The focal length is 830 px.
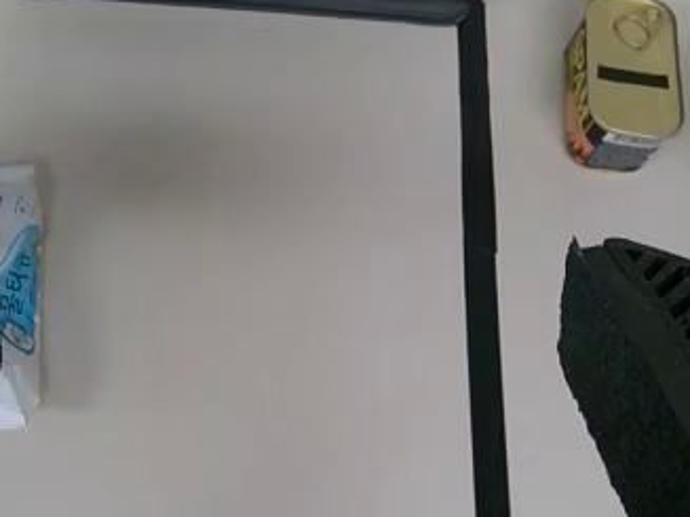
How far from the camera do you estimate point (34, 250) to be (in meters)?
0.433

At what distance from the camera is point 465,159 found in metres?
0.499

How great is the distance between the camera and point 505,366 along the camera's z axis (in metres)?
0.453

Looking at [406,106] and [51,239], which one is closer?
[51,239]

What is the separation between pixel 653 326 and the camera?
9.3 centimetres

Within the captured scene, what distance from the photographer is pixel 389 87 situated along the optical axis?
0.514 m

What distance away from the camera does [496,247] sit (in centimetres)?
47.9

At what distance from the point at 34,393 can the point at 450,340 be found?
21.8 cm

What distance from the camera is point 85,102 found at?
1.617 ft

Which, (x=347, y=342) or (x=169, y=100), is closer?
(x=347, y=342)

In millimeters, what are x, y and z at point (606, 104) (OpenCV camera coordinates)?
(149, -88, 469)

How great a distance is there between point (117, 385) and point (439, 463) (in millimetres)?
171

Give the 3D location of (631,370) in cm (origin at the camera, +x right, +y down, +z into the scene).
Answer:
(3.2, 1.2, 9.2)

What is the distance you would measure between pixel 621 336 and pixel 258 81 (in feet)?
1.436

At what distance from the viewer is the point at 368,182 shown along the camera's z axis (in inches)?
19.22

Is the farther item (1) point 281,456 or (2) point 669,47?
(2) point 669,47

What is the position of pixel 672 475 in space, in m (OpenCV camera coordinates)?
(0.032, 0.021, 0.082)

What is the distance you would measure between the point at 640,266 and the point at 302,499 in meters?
0.340

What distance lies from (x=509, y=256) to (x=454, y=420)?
0.101 m

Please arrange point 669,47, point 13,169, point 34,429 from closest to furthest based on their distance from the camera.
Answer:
1. point 34,429
2. point 13,169
3. point 669,47

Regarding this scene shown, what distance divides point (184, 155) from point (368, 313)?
0.468ft

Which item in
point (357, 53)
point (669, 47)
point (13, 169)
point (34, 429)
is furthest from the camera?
point (357, 53)

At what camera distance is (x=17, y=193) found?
1.411ft
